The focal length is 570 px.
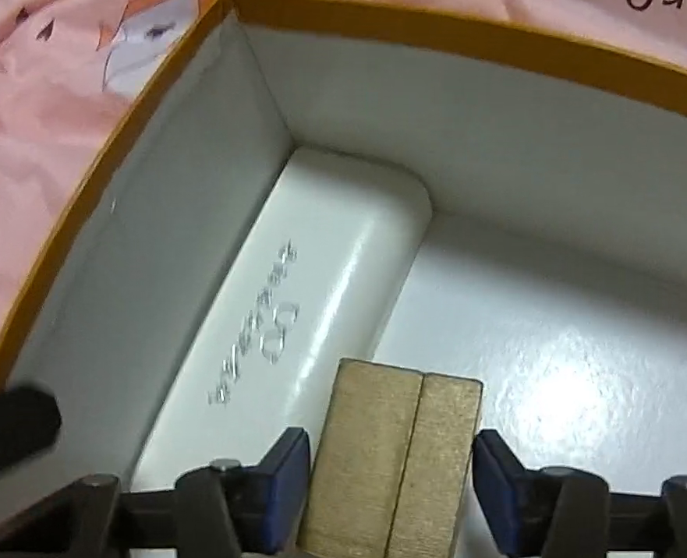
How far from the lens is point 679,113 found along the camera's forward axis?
12.7 centimetres

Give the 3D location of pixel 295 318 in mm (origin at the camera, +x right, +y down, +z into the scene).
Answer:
(-17, 14, 209)

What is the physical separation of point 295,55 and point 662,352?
0.17 metres

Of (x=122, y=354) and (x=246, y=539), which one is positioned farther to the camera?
(x=122, y=354)

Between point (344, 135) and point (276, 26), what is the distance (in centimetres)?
5.4

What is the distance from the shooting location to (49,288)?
13.9cm

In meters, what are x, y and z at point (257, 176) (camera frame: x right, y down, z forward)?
(-0.033, -0.039, 0.220)

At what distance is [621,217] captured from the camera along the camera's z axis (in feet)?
0.59

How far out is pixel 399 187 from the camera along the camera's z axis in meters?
0.22

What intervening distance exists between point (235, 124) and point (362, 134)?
0.145 feet

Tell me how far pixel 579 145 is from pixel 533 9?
0.12 metres

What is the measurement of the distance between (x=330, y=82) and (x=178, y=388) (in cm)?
11.8

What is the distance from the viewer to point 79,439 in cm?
16.2

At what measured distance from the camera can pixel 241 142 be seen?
0.20 meters

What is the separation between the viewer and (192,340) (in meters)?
0.21

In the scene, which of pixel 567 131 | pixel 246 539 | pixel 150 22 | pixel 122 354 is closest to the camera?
pixel 246 539

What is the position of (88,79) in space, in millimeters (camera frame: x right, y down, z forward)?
(-132, -103, 268)

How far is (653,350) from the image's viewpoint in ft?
0.65

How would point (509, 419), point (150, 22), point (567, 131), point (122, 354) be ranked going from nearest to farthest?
point (567, 131), point (122, 354), point (509, 419), point (150, 22)

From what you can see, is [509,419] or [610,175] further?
[509,419]

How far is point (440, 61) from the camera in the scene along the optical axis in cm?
15.1

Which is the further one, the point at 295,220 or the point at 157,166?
the point at 295,220

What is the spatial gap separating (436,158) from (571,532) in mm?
146
